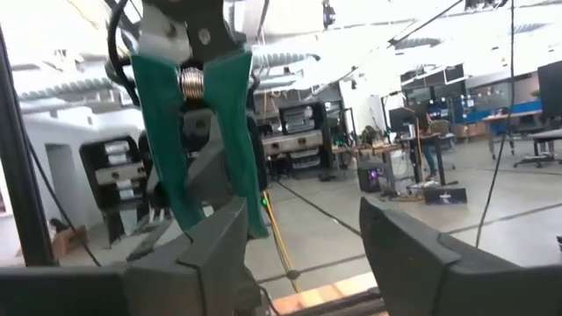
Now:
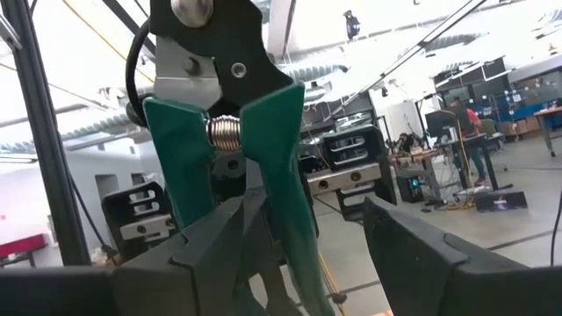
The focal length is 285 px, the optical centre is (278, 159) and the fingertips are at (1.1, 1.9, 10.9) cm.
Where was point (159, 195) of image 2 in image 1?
[132, 146]
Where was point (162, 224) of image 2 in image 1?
[134, 172]
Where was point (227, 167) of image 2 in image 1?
[195, 126]
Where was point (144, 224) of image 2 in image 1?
[118, 171]
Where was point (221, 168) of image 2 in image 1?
[190, 127]
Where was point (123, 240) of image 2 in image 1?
[97, 185]
